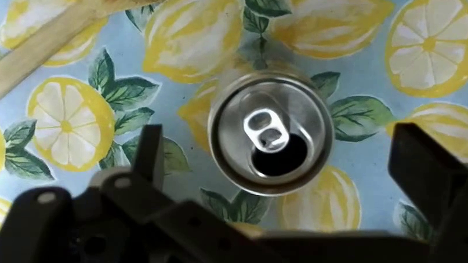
Input: Looking at the lid near (270, 128), how wide is it in millimeters?
Output: around 53 mm
Input: distance from camera to the lid near (270, 128) in millimeters?
Output: around 182 mm
